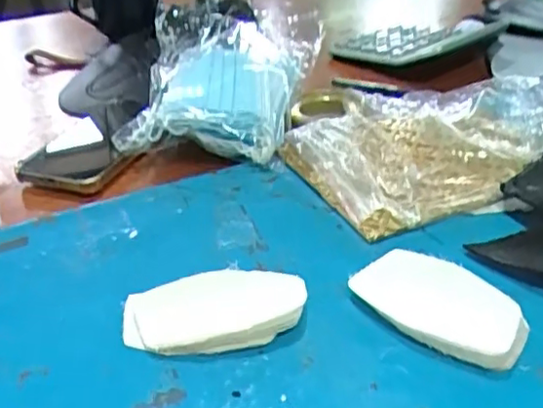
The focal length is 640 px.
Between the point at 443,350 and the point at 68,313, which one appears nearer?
the point at 443,350

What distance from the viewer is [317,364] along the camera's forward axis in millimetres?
336

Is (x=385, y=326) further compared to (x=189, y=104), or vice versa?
(x=189, y=104)

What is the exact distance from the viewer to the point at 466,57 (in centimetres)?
72.9

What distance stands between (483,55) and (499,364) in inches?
19.69

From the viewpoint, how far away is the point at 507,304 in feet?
1.15

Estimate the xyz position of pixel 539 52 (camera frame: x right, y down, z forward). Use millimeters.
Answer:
(327, -185, 773)

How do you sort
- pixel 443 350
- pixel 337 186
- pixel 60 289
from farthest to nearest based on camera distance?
1. pixel 337 186
2. pixel 60 289
3. pixel 443 350

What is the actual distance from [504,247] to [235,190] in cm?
21.1

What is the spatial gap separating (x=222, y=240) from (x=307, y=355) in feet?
0.44

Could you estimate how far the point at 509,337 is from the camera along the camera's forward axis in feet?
1.10

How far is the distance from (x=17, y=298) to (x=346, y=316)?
205 millimetres

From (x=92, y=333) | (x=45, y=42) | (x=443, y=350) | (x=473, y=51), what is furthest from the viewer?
(x=45, y=42)

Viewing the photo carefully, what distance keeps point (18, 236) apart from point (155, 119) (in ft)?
0.51

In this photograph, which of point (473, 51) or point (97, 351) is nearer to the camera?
point (97, 351)

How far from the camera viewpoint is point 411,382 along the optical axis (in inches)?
12.76

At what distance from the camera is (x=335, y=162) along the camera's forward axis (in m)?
0.50

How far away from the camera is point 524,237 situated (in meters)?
0.41

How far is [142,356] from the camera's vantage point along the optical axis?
35.3 centimetres

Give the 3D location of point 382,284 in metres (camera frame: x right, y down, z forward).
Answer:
(0.066, 0.047, 0.376)

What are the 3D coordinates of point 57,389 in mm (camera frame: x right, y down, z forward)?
(-110, 95, 332)

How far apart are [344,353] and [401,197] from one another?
0.535 ft

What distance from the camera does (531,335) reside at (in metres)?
0.34
